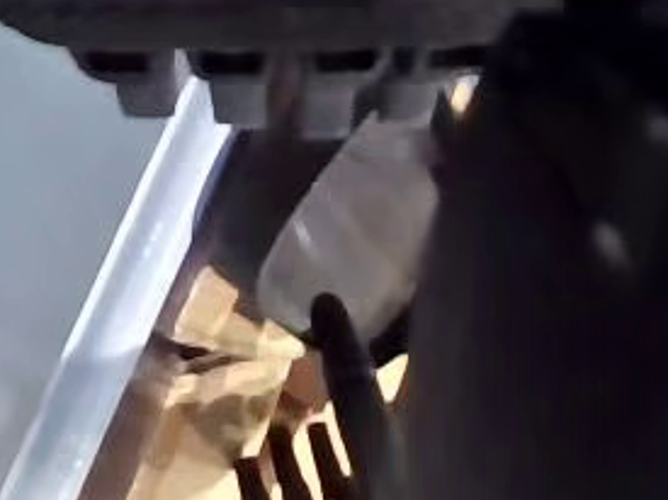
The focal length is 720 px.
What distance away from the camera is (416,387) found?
0.218ft

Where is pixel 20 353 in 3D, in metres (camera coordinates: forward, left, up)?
(0.325, 0.141, -0.046)

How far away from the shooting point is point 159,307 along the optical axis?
1.036ft

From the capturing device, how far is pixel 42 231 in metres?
0.32

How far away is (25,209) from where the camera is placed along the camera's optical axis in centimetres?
33.1

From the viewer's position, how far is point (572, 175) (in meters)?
0.05

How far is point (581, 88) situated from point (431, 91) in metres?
0.05

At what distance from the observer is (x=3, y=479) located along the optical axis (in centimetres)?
32.5

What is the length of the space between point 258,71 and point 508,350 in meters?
0.04

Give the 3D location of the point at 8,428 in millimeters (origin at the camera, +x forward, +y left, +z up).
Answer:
(325, 145, -79)

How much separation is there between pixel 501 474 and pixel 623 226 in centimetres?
2.2

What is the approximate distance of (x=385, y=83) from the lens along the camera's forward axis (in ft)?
0.29

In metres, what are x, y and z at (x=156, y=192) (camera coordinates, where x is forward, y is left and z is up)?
(0.296, 0.074, 0.023)

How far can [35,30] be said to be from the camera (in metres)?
0.06

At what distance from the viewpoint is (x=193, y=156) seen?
296 millimetres
